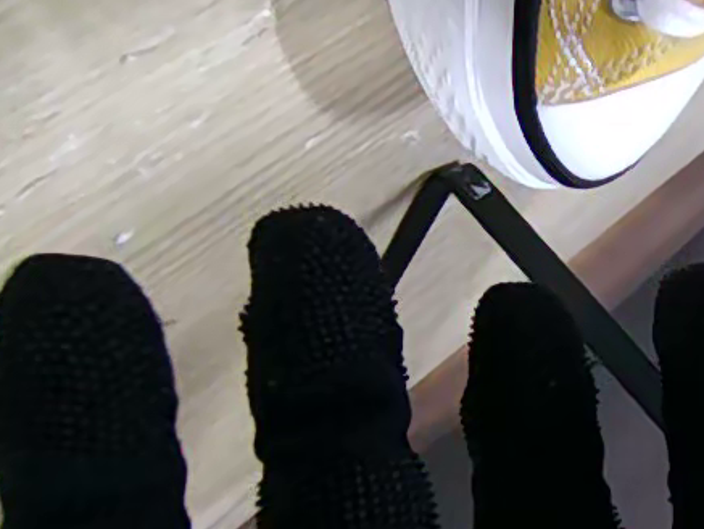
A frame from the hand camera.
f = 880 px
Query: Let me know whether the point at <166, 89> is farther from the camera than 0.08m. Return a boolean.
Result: True
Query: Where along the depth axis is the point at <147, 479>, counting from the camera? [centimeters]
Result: 9.5cm.
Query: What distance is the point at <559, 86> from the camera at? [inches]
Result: 6.2in.
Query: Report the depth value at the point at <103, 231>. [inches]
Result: 7.2in.
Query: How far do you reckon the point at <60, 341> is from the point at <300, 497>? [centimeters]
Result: 2.8cm.
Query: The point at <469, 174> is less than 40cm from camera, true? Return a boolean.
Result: True
